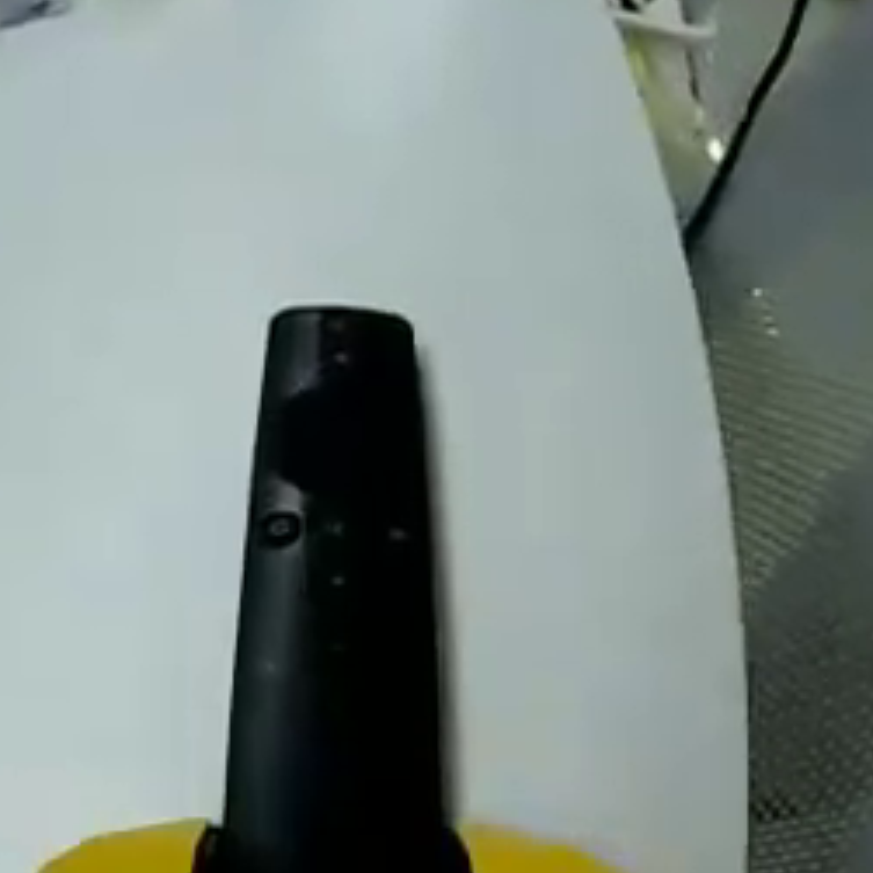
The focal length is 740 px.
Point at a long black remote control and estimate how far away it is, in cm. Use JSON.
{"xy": [339, 867], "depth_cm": 10.2}
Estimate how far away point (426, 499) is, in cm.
14.7
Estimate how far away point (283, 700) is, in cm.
11.8
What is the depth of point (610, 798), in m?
0.130
